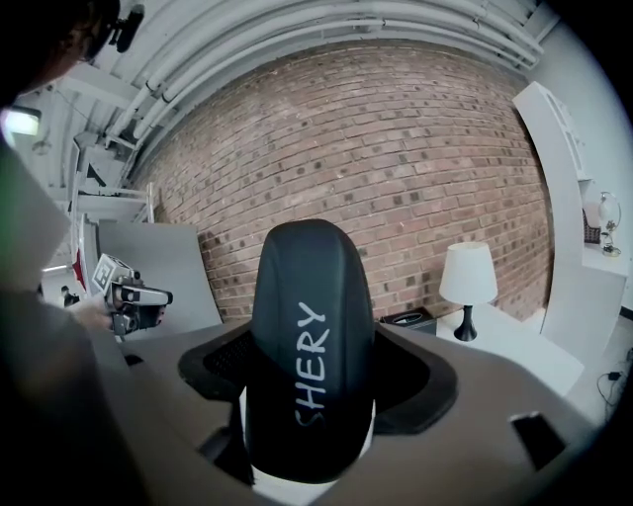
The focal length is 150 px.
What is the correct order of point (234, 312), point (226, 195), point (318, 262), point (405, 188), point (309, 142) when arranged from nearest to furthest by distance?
point (318, 262), point (405, 188), point (309, 142), point (226, 195), point (234, 312)

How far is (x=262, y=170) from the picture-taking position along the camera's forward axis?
664mm

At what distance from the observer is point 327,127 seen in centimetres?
59.0

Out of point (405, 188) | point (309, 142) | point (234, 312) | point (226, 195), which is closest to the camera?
point (405, 188)

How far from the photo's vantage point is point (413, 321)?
1.660 ft

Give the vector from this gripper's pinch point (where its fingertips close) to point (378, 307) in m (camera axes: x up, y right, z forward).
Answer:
(-0.213, 0.286, 0.522)

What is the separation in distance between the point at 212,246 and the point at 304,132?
78.3cm

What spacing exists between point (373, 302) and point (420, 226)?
1.302 feet

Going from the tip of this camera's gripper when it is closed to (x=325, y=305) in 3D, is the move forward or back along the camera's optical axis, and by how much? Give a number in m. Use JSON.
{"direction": "back", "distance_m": 0.035}

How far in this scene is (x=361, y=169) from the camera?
58.7 centimetres

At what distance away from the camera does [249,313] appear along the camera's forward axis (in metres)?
0.752

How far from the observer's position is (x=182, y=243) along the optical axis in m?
0.597

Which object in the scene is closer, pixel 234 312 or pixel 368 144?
pixel 368 144

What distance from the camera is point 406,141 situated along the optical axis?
1.757 ft

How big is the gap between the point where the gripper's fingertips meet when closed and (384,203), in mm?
614

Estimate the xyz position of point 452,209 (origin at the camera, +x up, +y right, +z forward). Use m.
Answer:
(0.185, 0.616, 0.530)

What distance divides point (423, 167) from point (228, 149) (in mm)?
1015

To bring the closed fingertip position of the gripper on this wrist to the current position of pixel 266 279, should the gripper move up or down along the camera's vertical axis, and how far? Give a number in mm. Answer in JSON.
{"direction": "up", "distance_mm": 35}

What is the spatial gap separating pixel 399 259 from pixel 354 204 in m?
0.306

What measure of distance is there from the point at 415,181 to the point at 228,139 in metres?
1.018

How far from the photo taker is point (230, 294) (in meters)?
0.763

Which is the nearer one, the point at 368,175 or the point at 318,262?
the point at 318,262

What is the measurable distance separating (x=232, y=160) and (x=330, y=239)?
0.904 m

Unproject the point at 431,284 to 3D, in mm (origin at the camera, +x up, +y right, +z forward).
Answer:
(-158, 524, 577)

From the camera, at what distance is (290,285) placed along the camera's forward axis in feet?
0.264

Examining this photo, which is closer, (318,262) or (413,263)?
(318,262)

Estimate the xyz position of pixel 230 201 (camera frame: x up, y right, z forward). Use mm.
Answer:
(258, -457, 709)
